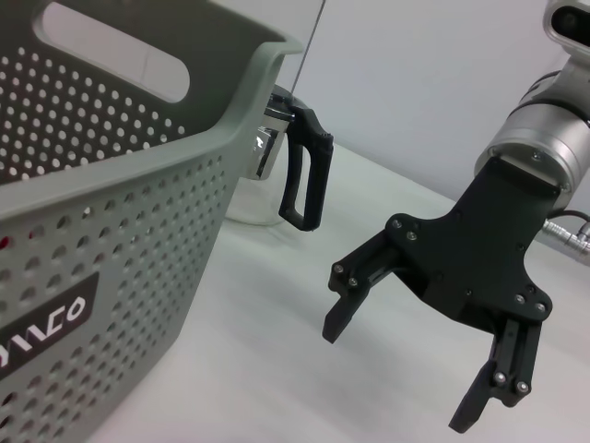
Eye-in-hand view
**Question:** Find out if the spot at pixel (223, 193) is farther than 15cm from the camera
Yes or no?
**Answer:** Yes

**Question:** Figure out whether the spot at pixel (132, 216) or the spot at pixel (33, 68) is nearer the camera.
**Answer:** spot at pixel (132, 216)

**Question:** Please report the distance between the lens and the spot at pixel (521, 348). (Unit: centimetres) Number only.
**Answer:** 29

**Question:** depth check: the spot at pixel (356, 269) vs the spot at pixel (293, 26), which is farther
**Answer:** spot at pixel (293, 26)

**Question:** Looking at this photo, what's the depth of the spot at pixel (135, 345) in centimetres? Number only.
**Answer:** 26

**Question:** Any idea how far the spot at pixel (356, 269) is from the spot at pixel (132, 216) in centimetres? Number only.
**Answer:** 17

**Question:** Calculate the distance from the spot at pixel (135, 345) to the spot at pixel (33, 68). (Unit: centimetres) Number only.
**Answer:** 21

